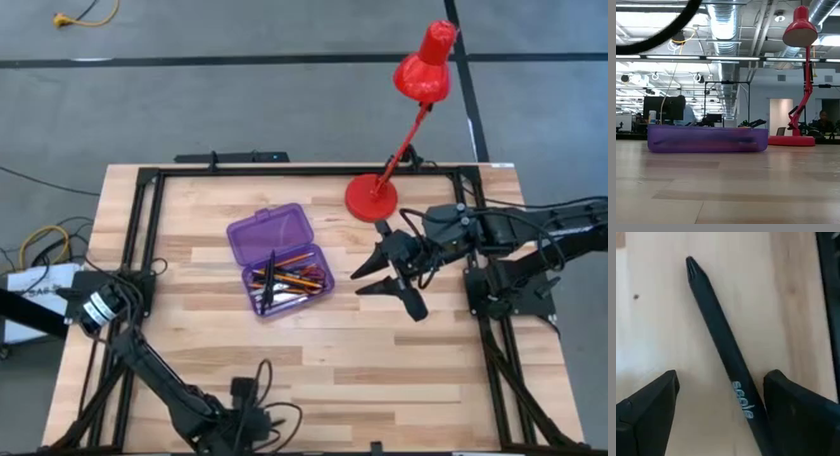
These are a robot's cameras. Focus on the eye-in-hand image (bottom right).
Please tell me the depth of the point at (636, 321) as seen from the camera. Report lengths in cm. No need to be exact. Approximately 8 cm.
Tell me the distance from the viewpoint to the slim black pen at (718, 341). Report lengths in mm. Approximately 80 mm.
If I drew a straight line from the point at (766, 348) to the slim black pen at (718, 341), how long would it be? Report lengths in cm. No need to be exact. Approximately 2 cm.
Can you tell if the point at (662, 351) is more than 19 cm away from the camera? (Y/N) N.
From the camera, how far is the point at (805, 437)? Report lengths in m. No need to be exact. Approximately 0.07 m.
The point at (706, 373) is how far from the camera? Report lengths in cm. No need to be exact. Approximately 8 cm.
